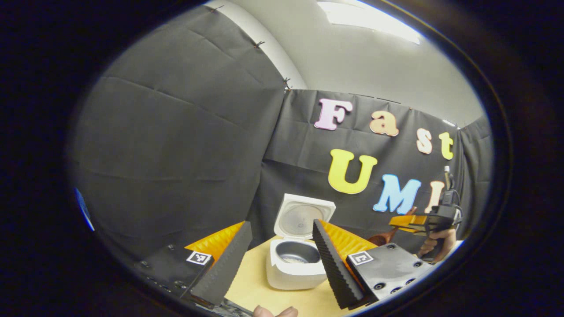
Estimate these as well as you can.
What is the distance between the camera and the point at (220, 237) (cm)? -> 10.0 cm
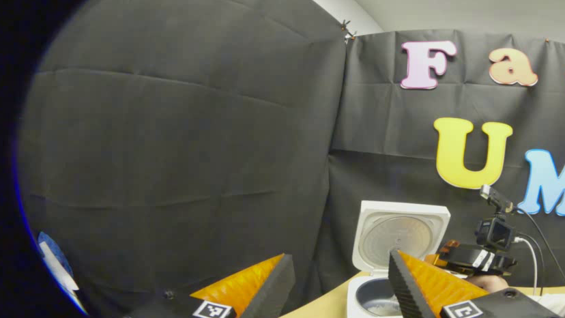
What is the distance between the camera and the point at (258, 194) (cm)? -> 85.2 cm
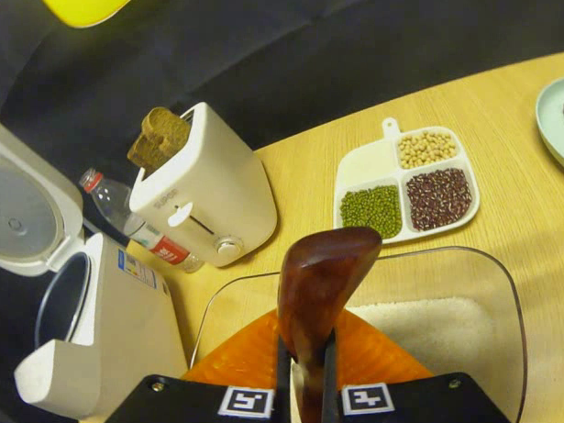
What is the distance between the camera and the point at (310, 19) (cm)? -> 40.6 cm
